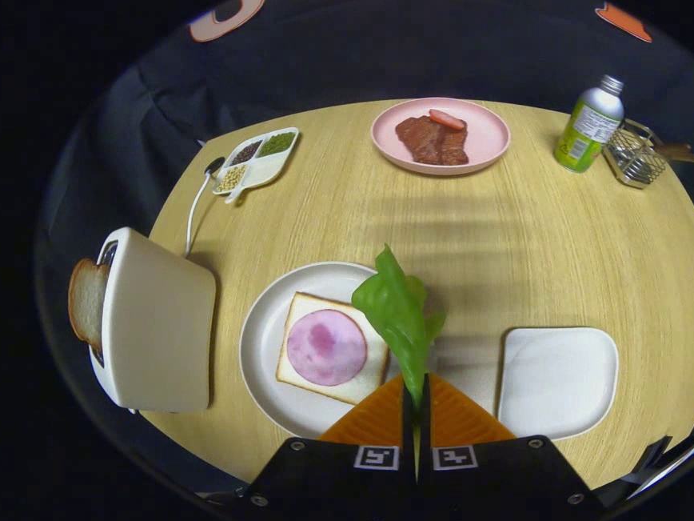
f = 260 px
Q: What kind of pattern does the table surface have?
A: Light wood grain
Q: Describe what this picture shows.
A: A gripper holds a green leaf over a wooden table set with food on plates, a toaster, a bottle and a few other items.
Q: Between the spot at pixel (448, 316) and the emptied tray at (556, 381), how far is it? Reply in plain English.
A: Roughly 14.3 cm.
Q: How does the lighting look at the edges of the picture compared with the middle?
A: The edges are dark, while the middle is brightly lit.
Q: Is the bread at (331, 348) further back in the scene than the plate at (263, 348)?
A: no
